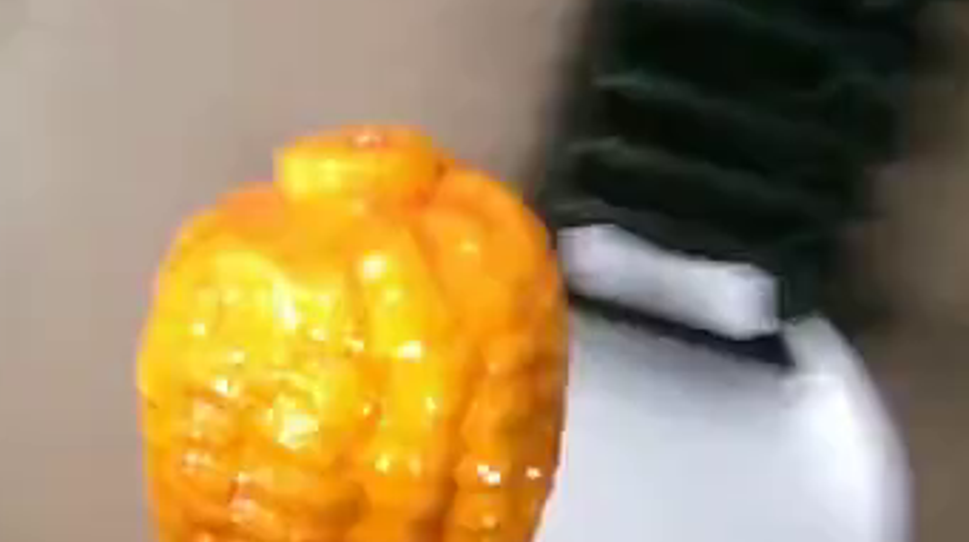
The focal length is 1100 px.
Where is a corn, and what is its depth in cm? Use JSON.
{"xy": [356, 455], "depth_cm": 11.3}
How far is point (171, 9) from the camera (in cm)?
42.9
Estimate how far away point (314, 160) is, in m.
0.13
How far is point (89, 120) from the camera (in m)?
0.45
